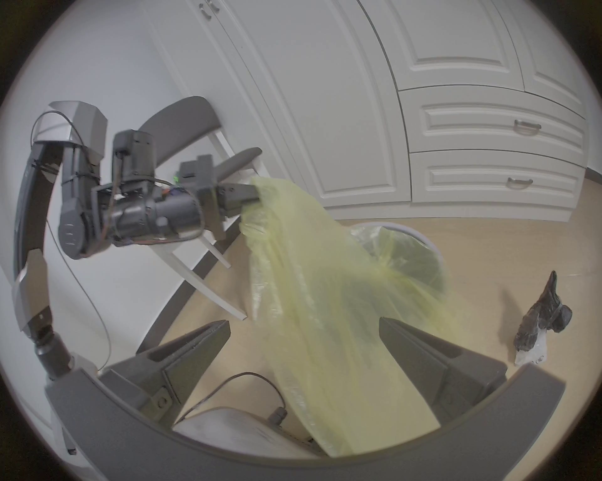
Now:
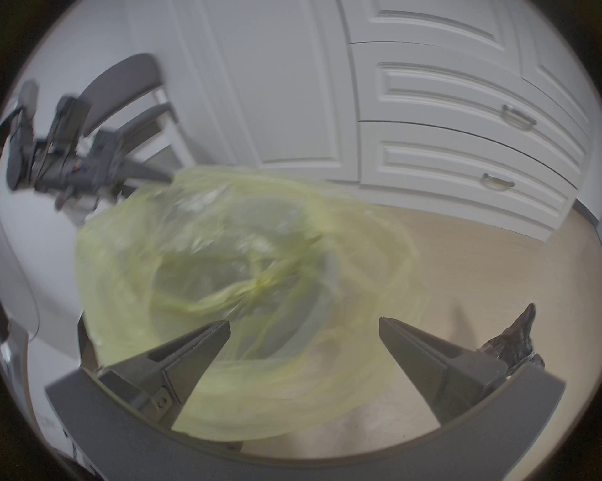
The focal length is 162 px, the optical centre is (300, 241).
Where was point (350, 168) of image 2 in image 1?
[403, 191]
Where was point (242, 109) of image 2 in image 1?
[305, 149]
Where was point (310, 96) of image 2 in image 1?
[367, 136]
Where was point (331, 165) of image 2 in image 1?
[387, 190]
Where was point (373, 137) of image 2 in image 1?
[421, 164]
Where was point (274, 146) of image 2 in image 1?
[335, 178]
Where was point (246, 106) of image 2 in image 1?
[309, 146]
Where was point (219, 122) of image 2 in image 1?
[282, 160]
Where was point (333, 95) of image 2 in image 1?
[387, 134]
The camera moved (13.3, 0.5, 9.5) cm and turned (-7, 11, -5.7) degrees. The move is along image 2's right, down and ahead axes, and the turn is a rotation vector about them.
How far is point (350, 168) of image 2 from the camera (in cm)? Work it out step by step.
Same point in image 1: (403, 191)
Lens distortion: too large to triangulate
Estimated depth ~ 43.6 cm
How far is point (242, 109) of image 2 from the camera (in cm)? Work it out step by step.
Same point in image 1: (305, 149)
Lens distortion: too large to triangulate
Estimated depth ~ 39.3 cm
